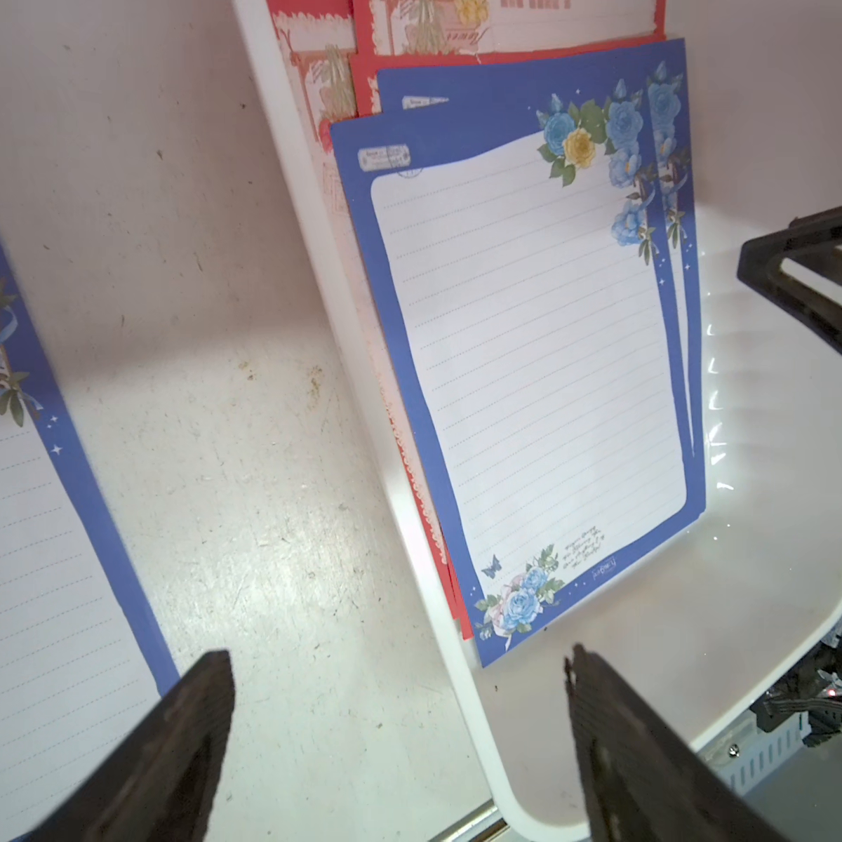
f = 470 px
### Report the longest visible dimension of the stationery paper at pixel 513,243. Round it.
about 24 cm

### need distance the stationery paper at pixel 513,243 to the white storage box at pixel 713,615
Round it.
about 23 cm

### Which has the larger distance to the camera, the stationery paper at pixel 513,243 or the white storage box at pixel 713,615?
the white storage box

